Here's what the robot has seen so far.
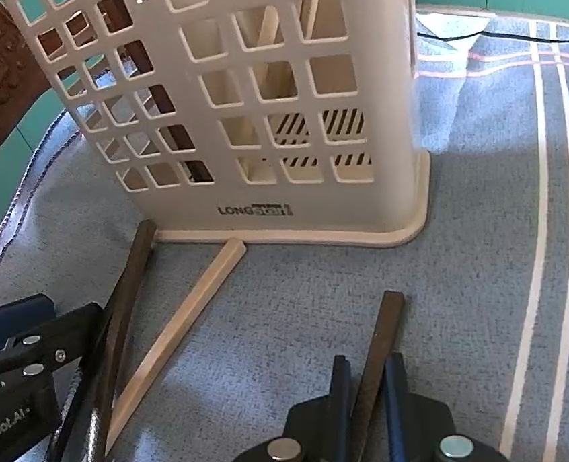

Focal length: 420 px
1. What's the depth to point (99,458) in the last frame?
125 millimeters
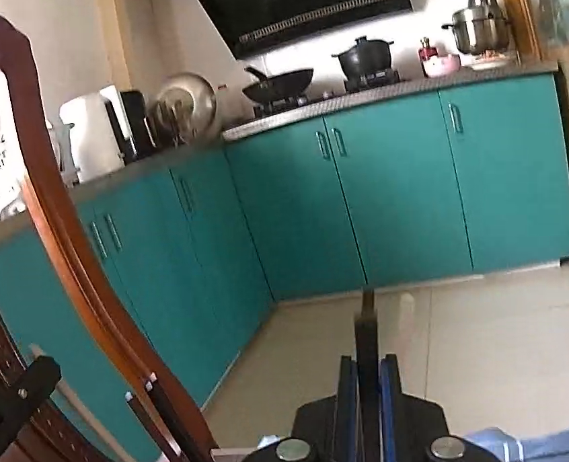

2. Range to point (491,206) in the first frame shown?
146 millimeters
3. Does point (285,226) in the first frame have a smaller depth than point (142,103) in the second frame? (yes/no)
yes
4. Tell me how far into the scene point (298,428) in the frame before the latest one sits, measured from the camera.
88 millimeters
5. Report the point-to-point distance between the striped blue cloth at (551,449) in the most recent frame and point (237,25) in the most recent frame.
1971 millimeters
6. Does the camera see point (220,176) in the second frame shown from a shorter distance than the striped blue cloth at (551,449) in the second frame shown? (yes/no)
no
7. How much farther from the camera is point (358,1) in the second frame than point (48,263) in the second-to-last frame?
1412 millimeters
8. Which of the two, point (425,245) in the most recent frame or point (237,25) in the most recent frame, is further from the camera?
point (237,25) in the most recent frame
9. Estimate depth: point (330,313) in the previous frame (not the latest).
141 millimeters
